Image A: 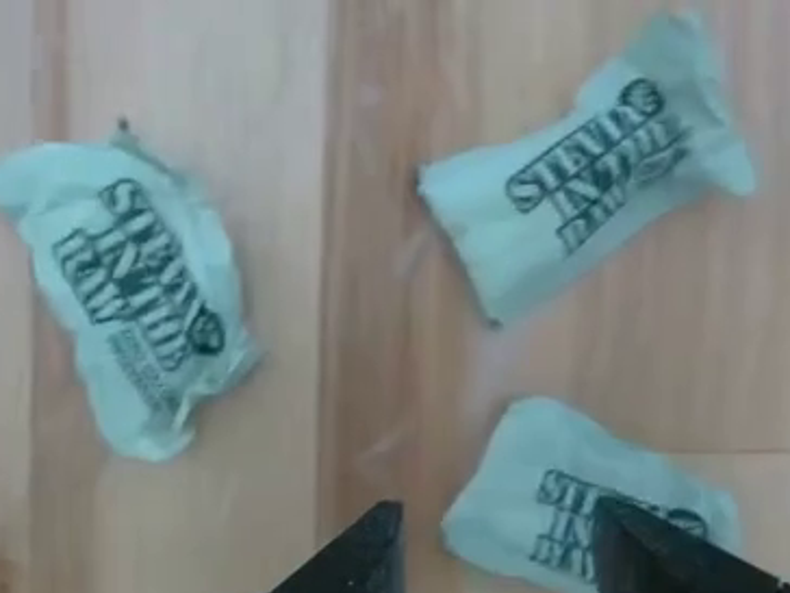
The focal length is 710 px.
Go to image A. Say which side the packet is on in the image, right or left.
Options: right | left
right
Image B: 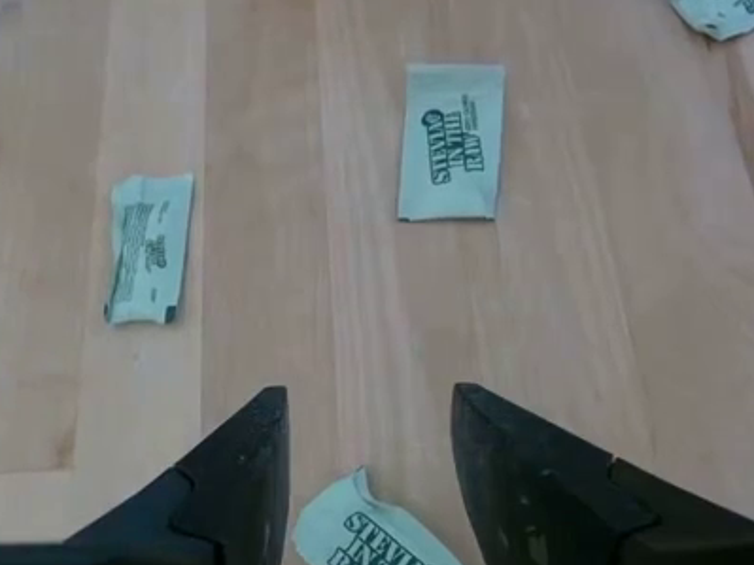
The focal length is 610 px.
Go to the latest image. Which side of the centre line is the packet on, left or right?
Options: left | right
left
